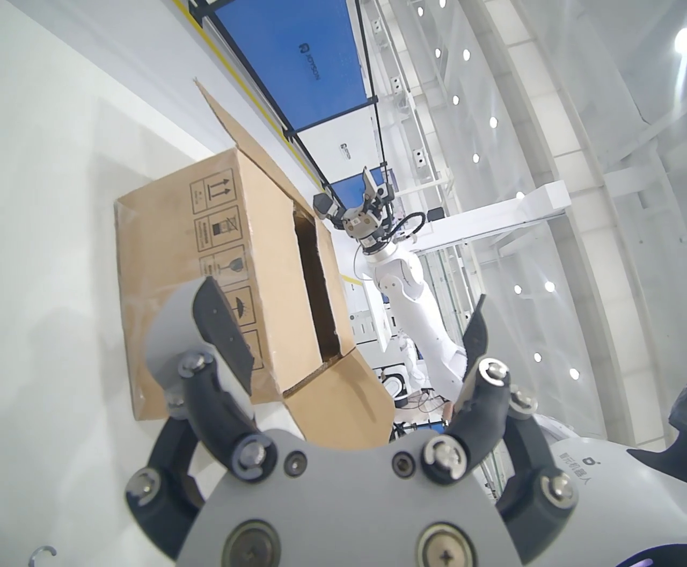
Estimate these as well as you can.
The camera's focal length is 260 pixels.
Question: Of the two, pixel <126, 400> and pixel <598, 444>, which one is farther back? Reply in plain English.
Answer: Pixel <598, 444> is the farther one.

Question: How much more distant than pixel <227, 328> is pixel <482, 224>? Reply in plain English.
Answer: Depth difference is 4.667 meters.

Question: What's the depth of pixel <337, 126> in this frame? Reply in plain English.
Answer: The depth is 2.977 meters.

Question: Tell me the distance between pixel <106, 116> and pixel <598, 444>. Reply in plain English.
Answer: roughly 0.851 meters

